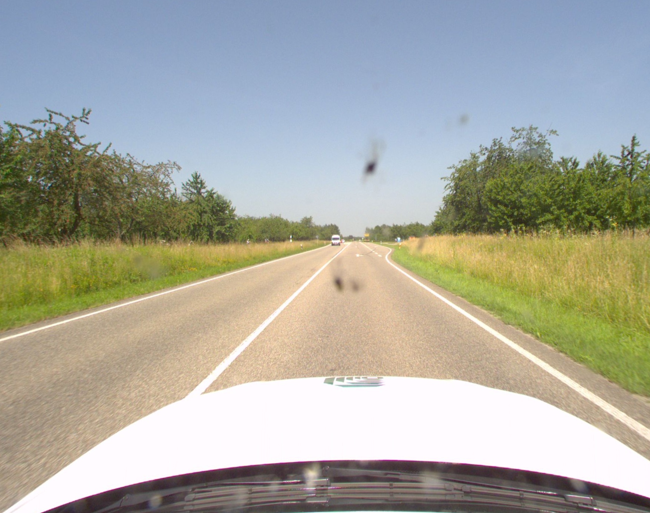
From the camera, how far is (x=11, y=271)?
11.0 m

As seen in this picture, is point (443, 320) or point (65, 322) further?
point (65, 322)

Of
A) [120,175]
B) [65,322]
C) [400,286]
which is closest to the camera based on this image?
[65,322]

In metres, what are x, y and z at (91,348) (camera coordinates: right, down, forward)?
(-3.39, 1.31, 5.66)

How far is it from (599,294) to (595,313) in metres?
0.48

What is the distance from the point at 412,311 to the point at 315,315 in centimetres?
202

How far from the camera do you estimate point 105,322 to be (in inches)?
288

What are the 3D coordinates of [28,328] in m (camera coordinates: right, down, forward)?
(-5.35, 1.26, 7.09)

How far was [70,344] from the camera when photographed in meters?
5.85

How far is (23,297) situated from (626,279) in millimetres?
14059

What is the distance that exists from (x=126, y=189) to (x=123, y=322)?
21931 millimetres

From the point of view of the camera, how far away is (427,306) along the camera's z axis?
829 cm

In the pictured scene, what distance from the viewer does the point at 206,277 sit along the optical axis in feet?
51.1

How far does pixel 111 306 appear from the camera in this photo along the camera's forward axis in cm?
917

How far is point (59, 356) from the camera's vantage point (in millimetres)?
5273

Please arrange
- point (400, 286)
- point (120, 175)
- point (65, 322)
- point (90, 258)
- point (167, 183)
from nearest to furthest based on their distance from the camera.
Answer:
point (65, 322) < point (400, 286) < point (90, 258) < point (120, 175) < point (167, 183)

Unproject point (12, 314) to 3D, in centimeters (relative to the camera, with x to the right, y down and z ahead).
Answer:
(-596, 108, 749)

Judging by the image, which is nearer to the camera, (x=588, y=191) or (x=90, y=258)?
(x=90, y=258)

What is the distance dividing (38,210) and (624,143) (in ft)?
152

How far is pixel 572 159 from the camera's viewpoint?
38207mm

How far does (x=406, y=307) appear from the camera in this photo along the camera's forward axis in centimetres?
802

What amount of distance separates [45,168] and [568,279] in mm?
26738

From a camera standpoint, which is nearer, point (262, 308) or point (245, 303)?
point (262, 308)
